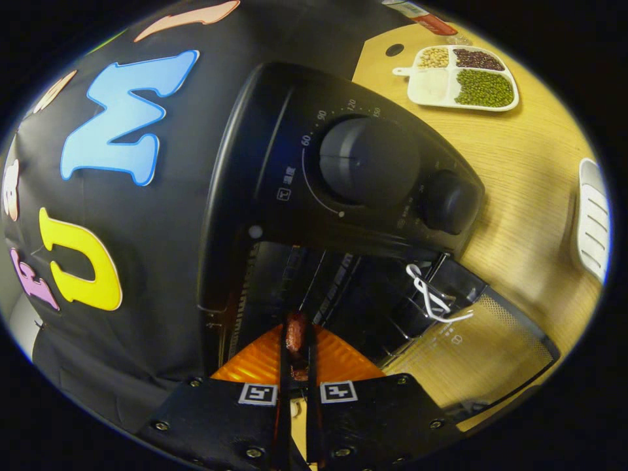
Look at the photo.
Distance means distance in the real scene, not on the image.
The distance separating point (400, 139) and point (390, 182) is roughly 1.9 cm.
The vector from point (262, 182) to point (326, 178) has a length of 2.1 cm.
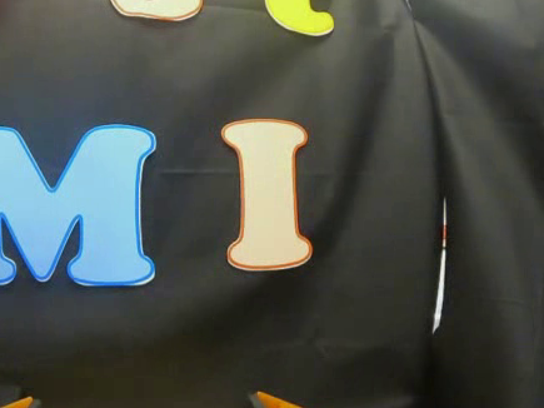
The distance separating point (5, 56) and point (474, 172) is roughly 91.3 cm.
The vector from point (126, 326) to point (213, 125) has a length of 42.4 cm.
